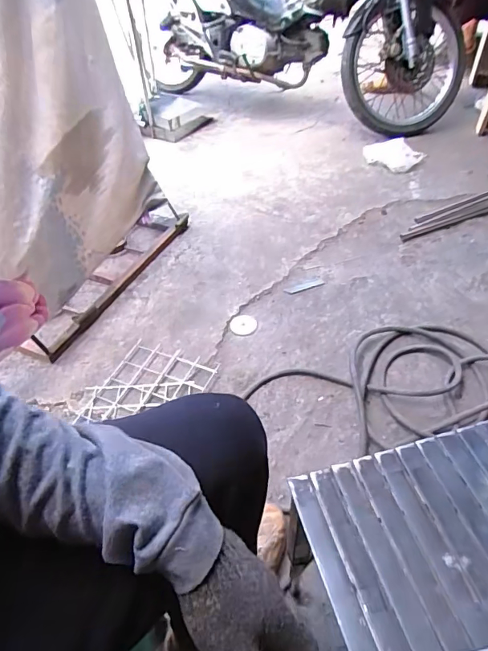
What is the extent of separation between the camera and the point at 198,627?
1.038 ft

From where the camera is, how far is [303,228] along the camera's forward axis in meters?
1.517

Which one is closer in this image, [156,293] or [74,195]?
[74,195]

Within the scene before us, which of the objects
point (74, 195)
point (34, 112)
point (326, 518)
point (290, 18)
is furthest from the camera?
point (290, 18)

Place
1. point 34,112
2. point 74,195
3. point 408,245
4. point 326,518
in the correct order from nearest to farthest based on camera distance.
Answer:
point 326,518 → point 34,112 → point 74,195 → point 408,245

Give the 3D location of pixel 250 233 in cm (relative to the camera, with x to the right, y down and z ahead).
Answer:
(2.0, -30.8, 149.7)

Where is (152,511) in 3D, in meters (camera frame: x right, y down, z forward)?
(-0.067, 0.135, 0.325)

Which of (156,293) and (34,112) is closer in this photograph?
(34,112)

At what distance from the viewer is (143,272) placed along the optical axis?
1352 mm

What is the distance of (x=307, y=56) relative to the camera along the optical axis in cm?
196.6

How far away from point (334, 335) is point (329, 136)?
1157mm

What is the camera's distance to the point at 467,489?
469 mm

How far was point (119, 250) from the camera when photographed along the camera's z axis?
56.16 inches

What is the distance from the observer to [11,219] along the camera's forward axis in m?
0.904

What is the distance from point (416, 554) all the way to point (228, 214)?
4.345ft

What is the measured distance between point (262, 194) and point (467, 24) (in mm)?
1460

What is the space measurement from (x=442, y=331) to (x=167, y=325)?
710mm

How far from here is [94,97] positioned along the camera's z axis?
1133 mm

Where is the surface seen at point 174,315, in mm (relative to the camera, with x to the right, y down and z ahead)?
(-189, -27, 1219)

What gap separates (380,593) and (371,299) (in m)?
0.925

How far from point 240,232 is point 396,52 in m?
0.993

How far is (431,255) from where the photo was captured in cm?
137.2
